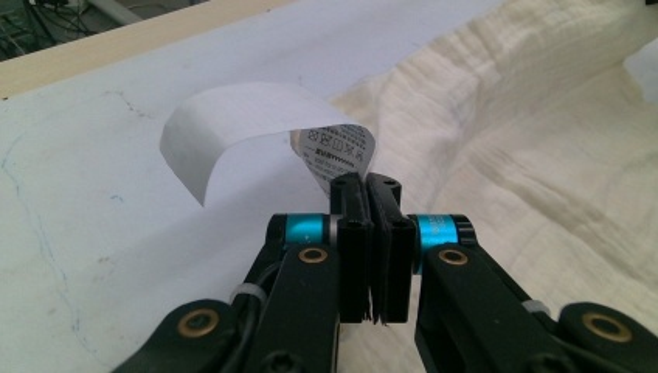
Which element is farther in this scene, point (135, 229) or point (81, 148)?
point (81, 148)

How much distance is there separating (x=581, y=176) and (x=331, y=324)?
222 millimetres

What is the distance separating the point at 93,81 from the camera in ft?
0.751

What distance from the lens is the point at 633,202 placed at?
0.198m

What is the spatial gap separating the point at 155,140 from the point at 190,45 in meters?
0.101

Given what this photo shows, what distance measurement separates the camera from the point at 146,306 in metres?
0.146

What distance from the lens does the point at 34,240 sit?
0.528 feet

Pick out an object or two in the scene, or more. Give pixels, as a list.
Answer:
- white care label [249, 123]

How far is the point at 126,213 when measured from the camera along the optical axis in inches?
6.77

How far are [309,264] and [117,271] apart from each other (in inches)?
5.15

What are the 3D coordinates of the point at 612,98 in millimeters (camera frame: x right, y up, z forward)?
(214, 66, 253)

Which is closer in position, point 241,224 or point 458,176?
point 241,224

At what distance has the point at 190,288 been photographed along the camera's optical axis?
0.152 metres

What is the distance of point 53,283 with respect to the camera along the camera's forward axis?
0.491ft

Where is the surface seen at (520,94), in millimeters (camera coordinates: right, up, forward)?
(128, 62, 223)

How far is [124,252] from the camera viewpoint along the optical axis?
0.160m

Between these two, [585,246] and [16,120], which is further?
[16,120]

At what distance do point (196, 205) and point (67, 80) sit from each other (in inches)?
5.74
